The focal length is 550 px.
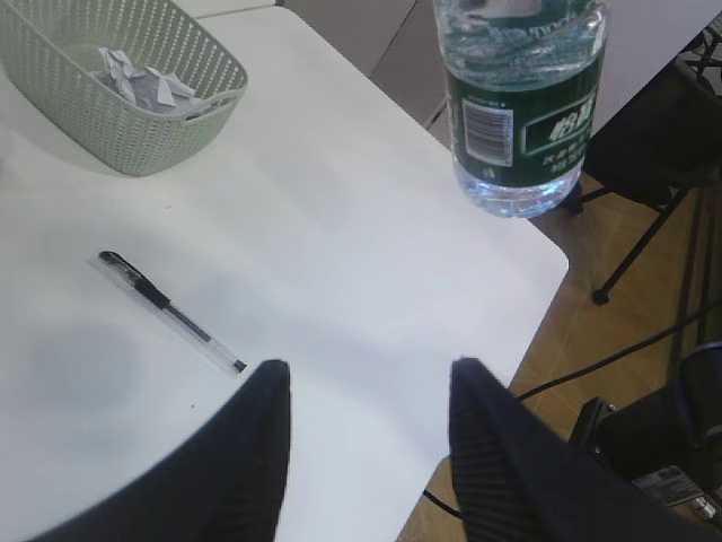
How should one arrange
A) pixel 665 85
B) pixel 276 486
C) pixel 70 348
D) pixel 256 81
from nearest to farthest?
pixel 276 486
pixel 70 348
pixel 256 81
pixel 665 85

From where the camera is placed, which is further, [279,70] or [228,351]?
[279,70]

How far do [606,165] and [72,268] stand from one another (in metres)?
1.69

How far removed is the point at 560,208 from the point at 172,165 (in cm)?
203.0

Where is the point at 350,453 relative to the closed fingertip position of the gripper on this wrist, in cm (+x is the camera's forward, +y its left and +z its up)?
(33.9, 1.1, -13.3)

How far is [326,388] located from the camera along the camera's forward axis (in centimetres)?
48.5

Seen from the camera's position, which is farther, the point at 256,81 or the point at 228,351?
the point at 256,81

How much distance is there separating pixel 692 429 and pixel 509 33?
426 millimetres

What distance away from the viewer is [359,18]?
196.7 cm

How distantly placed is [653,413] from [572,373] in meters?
1.27

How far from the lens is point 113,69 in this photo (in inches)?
18.25

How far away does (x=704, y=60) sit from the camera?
106.25 inches

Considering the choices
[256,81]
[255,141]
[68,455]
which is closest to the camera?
[68,455]

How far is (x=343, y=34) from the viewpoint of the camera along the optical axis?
6.582 ft

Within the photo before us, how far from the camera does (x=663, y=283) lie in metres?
2.34

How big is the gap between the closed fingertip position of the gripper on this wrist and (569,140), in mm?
139

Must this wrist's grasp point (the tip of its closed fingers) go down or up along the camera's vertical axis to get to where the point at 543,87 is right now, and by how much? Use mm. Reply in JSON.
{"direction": "up", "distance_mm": 88}

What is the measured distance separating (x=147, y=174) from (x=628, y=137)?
1567mm

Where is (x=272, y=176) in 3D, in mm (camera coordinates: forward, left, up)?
(616, 98, 85)

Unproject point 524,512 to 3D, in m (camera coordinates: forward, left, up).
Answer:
(0.072, -0.021, -0.033)

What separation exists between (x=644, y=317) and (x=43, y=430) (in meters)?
2.16

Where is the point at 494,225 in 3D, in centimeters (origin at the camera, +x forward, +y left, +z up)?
(77.4, -18.6, 3.9)

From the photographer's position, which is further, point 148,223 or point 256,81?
point 256,81

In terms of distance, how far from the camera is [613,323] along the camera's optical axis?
1982 millimetres

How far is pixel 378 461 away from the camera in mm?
467

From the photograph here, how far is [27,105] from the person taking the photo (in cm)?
51.7

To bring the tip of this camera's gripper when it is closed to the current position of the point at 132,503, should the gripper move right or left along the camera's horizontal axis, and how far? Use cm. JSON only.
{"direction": "left", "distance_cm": 3.0}
